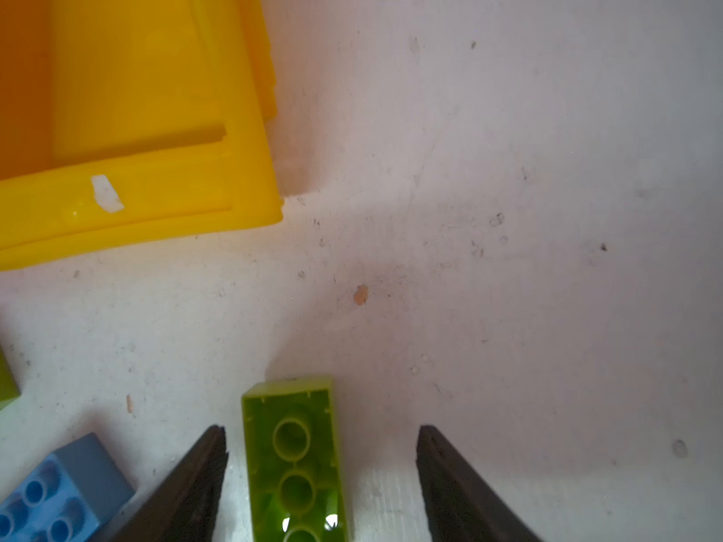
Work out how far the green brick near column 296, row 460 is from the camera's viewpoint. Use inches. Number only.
4.0
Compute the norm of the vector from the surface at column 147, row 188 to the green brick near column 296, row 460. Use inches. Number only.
4.0
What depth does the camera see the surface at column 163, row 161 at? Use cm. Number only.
9.0
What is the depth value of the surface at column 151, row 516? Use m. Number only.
0.056
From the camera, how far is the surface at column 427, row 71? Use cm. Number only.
14.5
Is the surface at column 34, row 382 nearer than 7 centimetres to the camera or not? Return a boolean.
false
